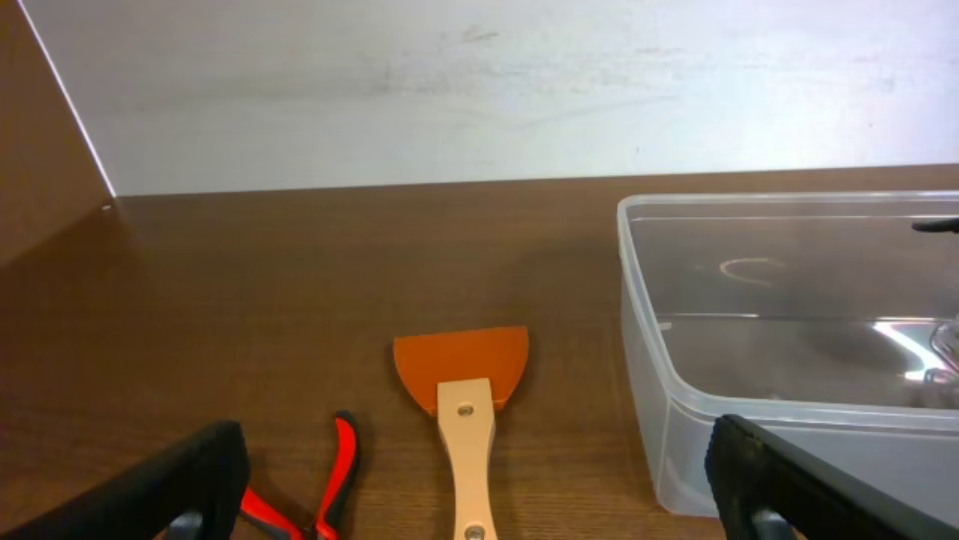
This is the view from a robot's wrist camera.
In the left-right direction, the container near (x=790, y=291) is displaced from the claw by 0.221 metres to the right.
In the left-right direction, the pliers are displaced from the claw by 0.116 metres to the left.
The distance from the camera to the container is 0.344 metres.
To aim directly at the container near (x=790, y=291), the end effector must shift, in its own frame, down.
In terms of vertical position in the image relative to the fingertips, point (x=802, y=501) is further down.
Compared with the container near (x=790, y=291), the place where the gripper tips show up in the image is lower.
